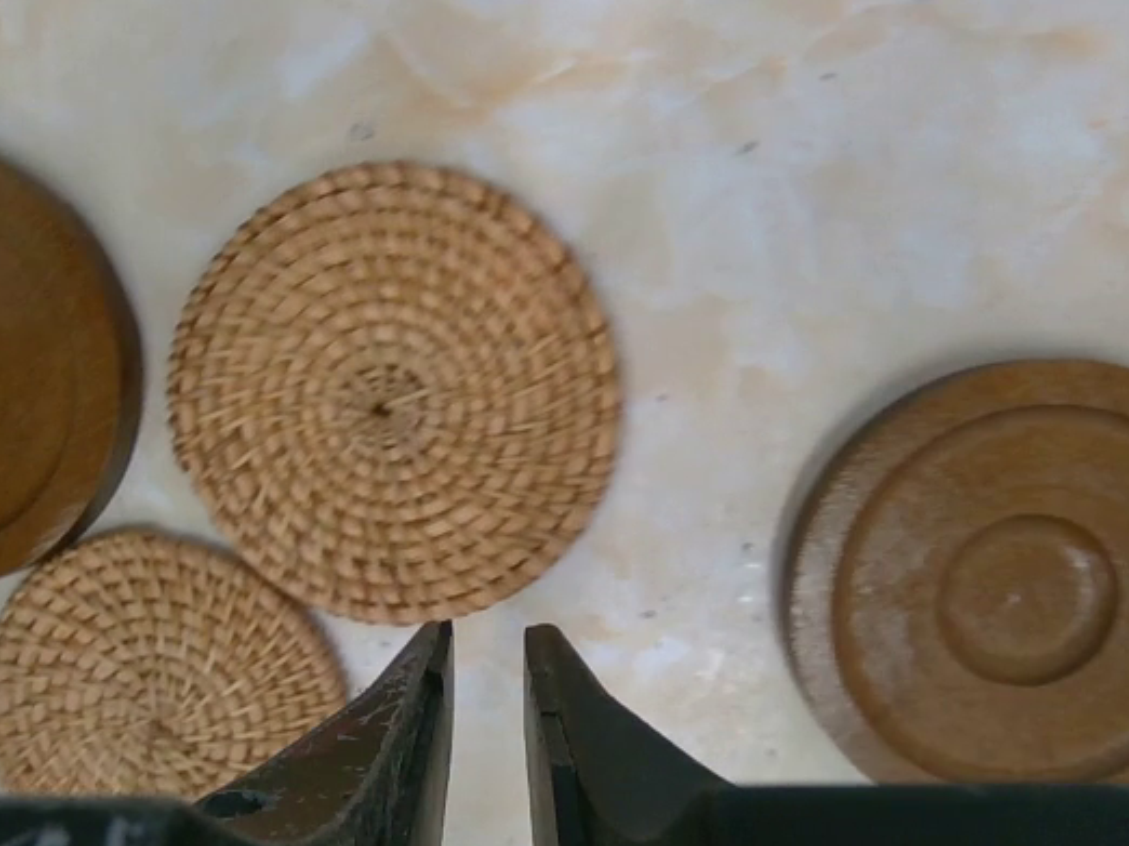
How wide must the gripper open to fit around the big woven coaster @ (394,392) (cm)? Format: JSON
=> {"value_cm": 10.6}
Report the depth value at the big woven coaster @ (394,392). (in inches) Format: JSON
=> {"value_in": 7.8}
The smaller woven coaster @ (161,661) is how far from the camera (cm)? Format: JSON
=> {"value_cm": 21.4}
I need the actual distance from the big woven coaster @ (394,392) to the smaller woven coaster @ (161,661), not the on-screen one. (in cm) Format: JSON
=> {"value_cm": 9.2}
